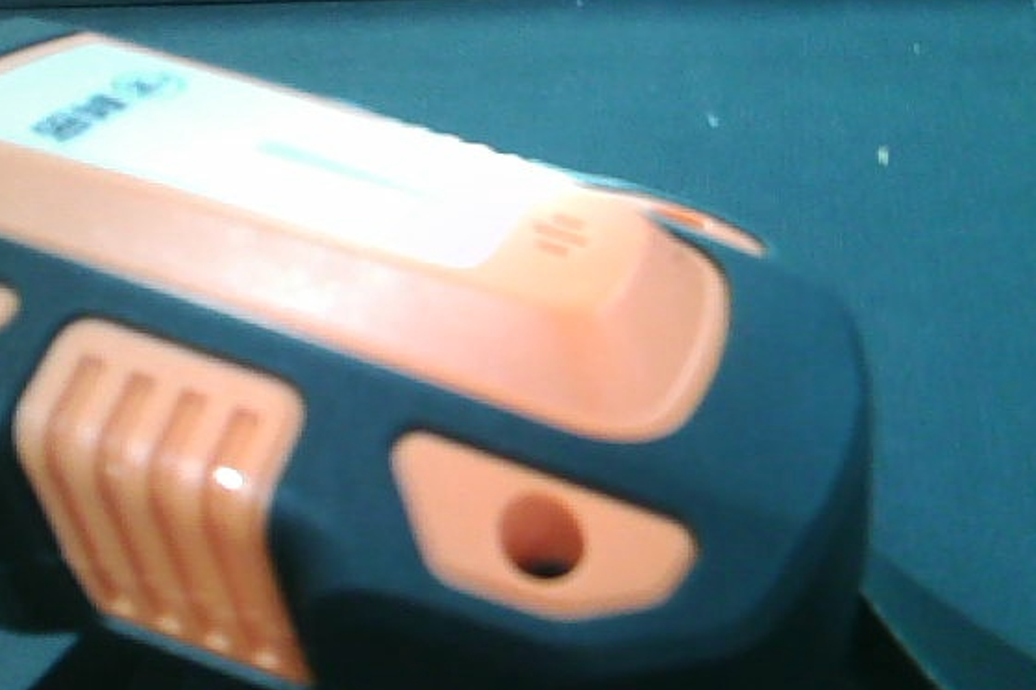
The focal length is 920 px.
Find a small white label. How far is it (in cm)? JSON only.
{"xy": [367, 180], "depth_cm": 7.7}
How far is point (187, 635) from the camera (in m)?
0.068
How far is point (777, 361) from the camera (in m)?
0.066
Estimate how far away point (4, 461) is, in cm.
6.0
